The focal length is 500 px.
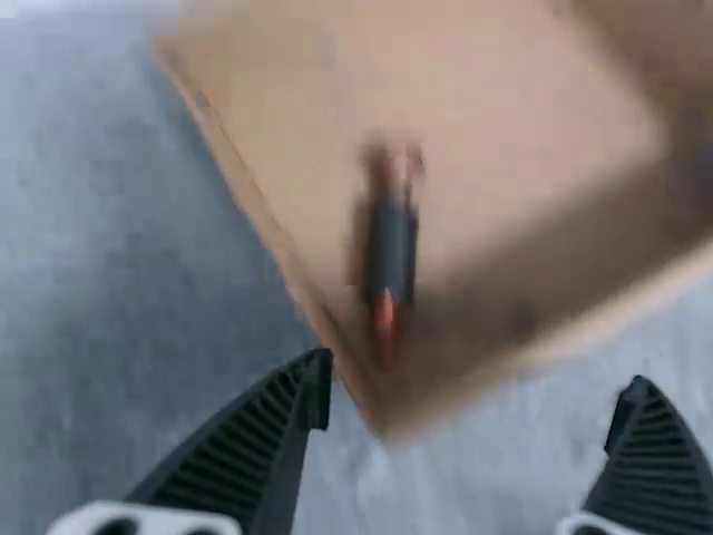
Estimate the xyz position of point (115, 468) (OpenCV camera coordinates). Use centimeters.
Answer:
(-8.8, 6.9, 17.5)

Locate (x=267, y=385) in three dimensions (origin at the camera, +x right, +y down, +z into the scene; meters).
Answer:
(-0.021, 0.024, 0.104)

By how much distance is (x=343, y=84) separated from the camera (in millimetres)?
204

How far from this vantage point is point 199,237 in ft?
0.633

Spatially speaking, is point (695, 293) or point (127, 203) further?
point (127, 203)

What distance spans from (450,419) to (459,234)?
65 millimetres

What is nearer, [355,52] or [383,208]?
[383,208]

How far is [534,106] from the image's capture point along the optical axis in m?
0.194

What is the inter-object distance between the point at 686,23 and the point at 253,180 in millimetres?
161

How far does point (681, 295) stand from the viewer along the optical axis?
174mm

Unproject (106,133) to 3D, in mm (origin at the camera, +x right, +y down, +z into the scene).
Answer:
(-109, -56, 208)

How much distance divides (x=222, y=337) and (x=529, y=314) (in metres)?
0.110

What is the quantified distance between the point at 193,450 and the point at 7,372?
0.146 meters

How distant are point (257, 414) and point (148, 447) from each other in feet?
0.337

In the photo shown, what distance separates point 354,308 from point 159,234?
8.2cm

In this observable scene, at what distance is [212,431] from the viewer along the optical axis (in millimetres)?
90

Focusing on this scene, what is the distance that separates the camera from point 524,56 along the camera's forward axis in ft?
0.657

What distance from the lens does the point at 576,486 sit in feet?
0.532

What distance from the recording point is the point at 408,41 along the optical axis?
206 millimetres

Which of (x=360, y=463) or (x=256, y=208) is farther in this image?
(x=256, y=208)

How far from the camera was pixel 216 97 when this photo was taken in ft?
0.679
